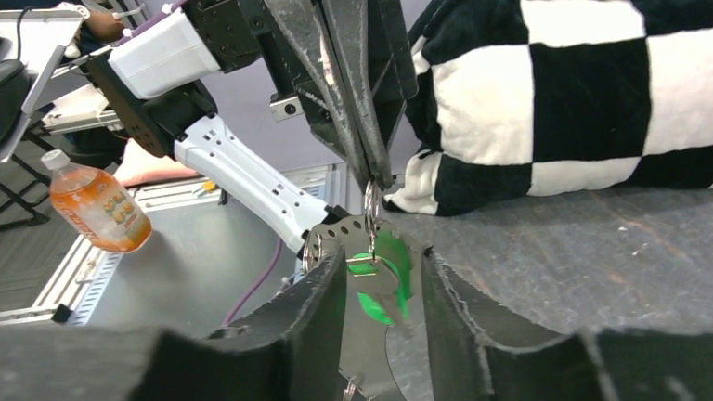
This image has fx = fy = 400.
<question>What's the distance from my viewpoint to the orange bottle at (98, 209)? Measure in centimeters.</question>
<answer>64.9 cm</answer>
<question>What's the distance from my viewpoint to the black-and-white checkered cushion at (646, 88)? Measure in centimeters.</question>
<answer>50.9 cm</answer>
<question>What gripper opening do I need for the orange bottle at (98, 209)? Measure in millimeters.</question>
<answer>103 mm</answer>
